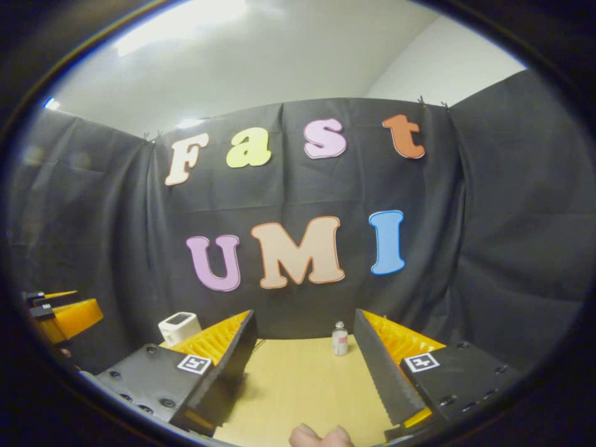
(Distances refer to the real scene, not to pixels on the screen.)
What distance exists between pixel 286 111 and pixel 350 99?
0.34 meters

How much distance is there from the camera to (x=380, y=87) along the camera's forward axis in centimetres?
139.0

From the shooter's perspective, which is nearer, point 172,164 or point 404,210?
point 404,210

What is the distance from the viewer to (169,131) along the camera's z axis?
0.89 metres

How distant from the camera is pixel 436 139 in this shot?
752mm

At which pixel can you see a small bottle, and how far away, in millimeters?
(339,340), 629 millimeters

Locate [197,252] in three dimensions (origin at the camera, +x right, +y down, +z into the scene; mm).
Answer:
(-468, 149, 833)

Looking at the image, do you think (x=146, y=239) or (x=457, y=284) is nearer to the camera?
(x=457, y=284)

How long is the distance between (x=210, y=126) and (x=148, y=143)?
466 mm

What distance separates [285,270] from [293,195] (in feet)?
1.17

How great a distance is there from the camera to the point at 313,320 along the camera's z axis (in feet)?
2.67

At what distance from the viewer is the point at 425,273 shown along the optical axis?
0.77 meters

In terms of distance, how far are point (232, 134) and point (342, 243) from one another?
787 mm

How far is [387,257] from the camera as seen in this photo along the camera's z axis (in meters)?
0.79

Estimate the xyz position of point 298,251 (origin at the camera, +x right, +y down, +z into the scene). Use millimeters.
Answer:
(1, 130, 815)

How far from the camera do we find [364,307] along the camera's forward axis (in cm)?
79.9

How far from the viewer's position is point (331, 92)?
1626mm

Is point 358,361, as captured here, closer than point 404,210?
Yes
